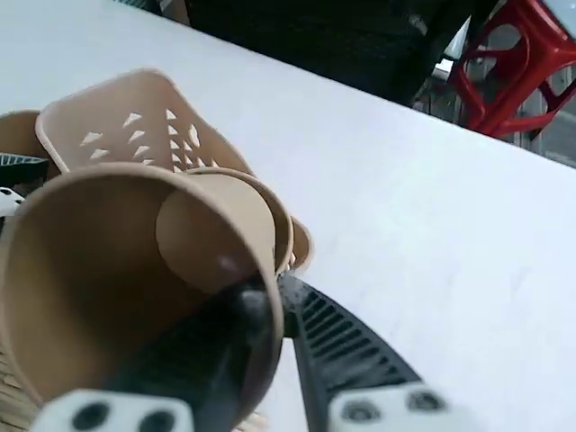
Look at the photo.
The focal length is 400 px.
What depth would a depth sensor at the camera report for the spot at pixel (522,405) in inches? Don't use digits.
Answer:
Thirteen inches
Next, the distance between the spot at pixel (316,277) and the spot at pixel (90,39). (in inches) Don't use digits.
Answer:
Fourteen inches
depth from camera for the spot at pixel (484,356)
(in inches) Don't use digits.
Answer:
Thirteen inches
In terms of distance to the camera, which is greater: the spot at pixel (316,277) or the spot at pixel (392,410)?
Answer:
The spot at pixel (316,277)
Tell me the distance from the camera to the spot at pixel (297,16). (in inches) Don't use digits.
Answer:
Twenty-five inches
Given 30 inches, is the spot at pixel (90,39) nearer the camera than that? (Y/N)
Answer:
Y
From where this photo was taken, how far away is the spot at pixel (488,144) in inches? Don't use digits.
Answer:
Eighteen inches
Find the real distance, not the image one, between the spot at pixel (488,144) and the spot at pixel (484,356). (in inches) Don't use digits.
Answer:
Nine inches
